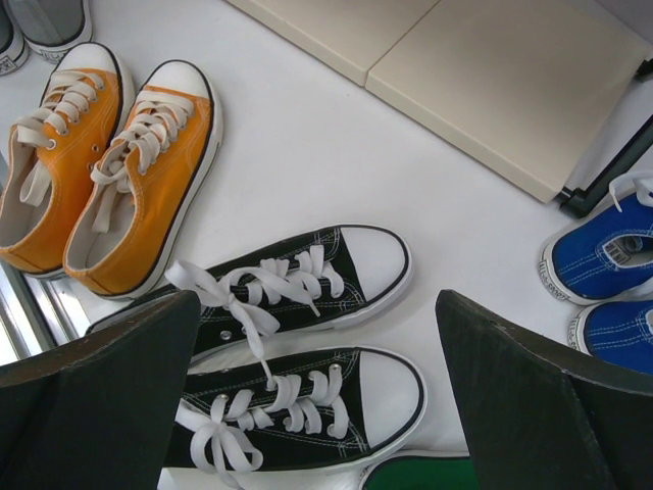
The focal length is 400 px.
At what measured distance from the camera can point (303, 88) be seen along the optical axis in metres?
0.444

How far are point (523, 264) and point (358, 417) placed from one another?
0.714 ft

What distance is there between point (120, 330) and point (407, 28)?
0.462 meters

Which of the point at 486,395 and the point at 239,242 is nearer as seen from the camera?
the point at 486,395

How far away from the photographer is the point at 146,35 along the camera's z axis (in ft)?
1.516

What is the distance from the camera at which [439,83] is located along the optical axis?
42.1cm

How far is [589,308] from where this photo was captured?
345 millimetres

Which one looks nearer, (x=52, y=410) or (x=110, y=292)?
(x=52, y=410)

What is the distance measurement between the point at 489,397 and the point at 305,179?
0.324 metres

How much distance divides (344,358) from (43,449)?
25.0 cm

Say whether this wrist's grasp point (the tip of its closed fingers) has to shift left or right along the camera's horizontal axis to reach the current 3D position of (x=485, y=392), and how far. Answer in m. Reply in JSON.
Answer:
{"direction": "right", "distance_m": 0.047}

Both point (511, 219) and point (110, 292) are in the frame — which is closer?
point (110, 292)

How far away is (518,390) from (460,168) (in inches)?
14.09

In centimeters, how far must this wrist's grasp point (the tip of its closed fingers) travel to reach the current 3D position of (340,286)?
16.0

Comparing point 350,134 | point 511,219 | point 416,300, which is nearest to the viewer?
point 416,300

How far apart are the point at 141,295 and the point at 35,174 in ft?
0.430

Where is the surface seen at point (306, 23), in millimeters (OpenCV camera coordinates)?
(-22, -252, 445)

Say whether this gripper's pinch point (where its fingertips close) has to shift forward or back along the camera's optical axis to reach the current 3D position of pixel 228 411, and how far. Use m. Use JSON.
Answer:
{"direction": "forward", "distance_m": 0.102}

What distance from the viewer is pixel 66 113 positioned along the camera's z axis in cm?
34.4

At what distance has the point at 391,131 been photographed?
1.403 feet

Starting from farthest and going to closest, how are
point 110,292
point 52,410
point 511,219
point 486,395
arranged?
1. point 511,219
2. point 110,292
3. point 486,395
4. point 52,410

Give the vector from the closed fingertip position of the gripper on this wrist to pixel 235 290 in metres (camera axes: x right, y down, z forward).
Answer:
(-0.058, 0.008, 0.122)

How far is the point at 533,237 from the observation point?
1.280ft

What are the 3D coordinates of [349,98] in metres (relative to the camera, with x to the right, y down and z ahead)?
(0.026, -0.166, 0.441)

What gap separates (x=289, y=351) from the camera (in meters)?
0.336

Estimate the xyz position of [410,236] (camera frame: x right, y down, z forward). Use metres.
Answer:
(0.081, -0.012, 0.385)

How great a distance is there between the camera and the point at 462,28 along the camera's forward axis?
452 millimetres
